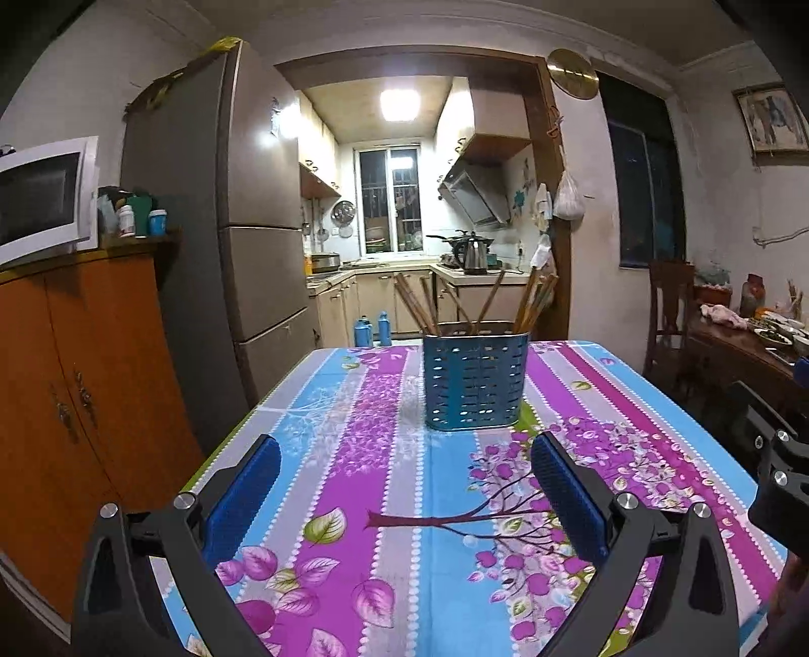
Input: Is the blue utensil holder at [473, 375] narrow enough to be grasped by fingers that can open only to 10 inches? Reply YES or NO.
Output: YES
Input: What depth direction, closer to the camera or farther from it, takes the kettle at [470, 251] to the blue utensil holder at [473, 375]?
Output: Closer
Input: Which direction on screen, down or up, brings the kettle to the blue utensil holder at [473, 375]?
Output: Down
